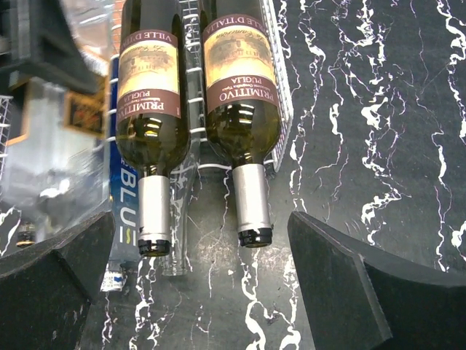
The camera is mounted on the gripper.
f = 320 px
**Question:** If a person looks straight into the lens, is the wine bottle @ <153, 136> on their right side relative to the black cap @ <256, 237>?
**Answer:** Yes

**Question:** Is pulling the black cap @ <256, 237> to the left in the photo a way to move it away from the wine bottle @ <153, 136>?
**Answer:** No

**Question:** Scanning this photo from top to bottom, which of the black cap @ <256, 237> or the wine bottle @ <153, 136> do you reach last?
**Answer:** The black cap

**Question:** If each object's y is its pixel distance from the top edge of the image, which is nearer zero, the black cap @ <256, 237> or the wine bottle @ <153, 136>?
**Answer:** The wine bottle

